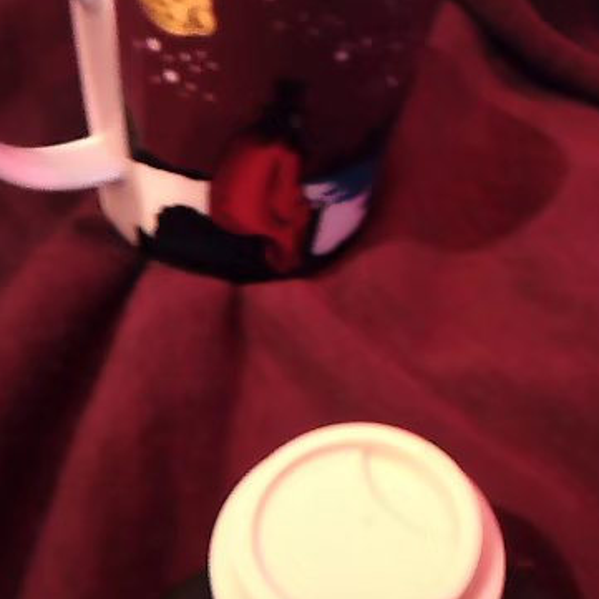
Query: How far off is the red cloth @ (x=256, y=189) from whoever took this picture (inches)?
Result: 6.3
